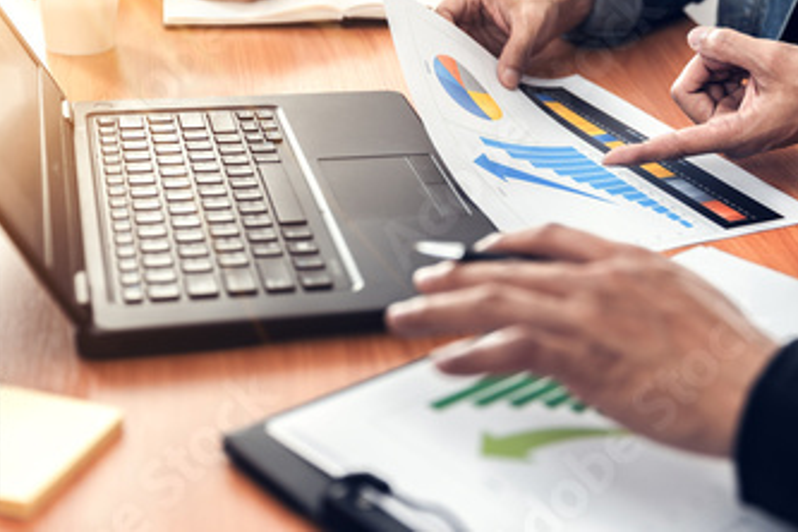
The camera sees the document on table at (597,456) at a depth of 65.9 centimetres.
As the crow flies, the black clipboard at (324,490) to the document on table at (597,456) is 10.7 centimetres.
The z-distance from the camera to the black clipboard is 63.7 centimetres.
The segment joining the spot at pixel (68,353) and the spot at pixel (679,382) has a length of 26.7 centimetres.
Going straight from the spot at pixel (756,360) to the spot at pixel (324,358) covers 19.3 centimetres.
